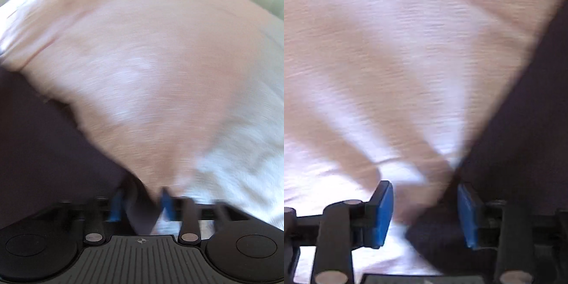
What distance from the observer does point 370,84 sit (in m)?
0.19

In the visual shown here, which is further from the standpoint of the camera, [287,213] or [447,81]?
[447,81]

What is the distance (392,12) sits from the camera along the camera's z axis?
0.19 metres

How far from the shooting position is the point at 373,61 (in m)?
0.19

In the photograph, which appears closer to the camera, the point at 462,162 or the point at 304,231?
the point at 304,231

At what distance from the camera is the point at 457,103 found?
7.02 inches

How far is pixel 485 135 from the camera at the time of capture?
0.17 metres

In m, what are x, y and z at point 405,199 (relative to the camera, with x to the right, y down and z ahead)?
(-0.011, 0.033, 0.176)

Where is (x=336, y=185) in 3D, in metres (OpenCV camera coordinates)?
(-0.054, 0.026, 0.184)

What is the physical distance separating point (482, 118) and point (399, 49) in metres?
0.07

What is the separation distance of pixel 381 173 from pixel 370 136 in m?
0.02

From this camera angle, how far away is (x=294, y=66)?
0.650ft

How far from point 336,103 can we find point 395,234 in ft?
0.29

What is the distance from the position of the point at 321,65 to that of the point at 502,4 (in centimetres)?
12.4

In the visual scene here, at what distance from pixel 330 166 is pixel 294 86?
2.41 inches

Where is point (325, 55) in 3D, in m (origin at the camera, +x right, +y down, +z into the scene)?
(-0.067, -0.057, 0.195)

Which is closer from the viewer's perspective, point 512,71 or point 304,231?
point 304,231

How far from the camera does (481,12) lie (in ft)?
0.60

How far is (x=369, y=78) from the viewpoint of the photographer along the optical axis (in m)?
0.19

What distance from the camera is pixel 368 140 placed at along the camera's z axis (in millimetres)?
184

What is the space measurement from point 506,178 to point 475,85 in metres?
0.06
